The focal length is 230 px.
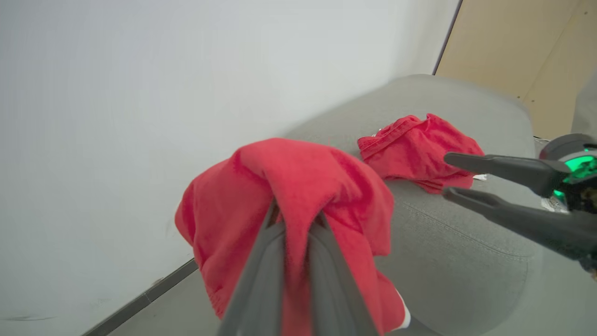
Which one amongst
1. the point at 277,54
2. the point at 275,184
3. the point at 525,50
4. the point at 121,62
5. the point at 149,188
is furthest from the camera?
the point at 525,50

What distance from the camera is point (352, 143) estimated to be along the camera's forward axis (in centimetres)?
48.8

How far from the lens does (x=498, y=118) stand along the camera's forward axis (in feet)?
2.107

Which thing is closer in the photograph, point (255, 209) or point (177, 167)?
point (255, 209)

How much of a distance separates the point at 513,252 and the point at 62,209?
26.74 inches

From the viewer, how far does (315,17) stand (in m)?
0.522

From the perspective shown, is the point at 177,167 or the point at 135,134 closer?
the point at 135,134

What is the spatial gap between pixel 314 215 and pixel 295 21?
543mm

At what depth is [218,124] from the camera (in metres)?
0.473

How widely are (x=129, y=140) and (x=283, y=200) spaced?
38.7 centimetres

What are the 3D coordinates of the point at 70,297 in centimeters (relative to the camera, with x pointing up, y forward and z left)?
(-21.1, 37.2, 40.9)

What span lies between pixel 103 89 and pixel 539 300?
3.515 feet

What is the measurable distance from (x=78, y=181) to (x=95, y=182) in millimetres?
22

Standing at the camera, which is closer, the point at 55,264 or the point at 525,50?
the point at 55,264

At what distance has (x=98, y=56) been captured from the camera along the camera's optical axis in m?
0.281

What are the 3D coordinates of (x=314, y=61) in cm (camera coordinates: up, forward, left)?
(31.4, 59.6, -3.8)

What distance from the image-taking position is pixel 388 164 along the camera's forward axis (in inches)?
15.14

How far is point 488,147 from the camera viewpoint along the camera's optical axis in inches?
20.34

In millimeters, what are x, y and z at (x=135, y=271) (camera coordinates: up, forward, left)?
(-195, 462, 347)

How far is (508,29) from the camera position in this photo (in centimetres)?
103.5

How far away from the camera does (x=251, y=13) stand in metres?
0.411

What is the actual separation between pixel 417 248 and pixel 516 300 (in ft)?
0.526

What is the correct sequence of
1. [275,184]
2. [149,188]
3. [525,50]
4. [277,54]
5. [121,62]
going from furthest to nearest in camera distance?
[525,50] → [277,54] → [149,188] → [121,62] → [275,184]
